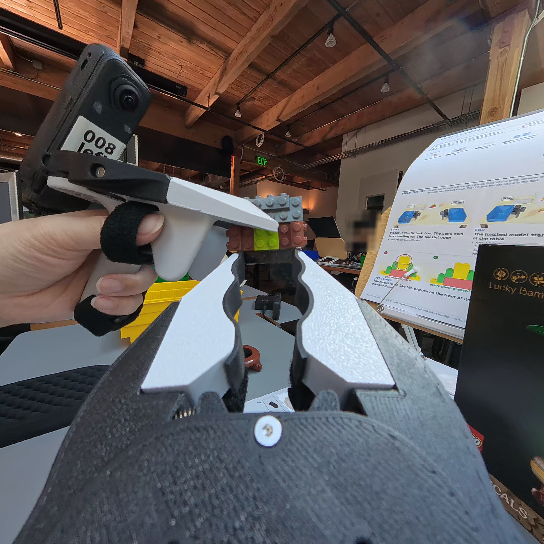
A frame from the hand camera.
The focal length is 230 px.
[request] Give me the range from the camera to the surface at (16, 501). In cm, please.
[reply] 21.9 centimetres
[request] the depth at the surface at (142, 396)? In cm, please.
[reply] 6.1 centimetres
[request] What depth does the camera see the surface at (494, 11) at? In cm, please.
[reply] 185.2 centimetres
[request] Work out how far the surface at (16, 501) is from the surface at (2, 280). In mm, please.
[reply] 248 millimetres
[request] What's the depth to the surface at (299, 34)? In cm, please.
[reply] 281.9 centimetres
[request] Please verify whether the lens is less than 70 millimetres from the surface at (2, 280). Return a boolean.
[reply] false
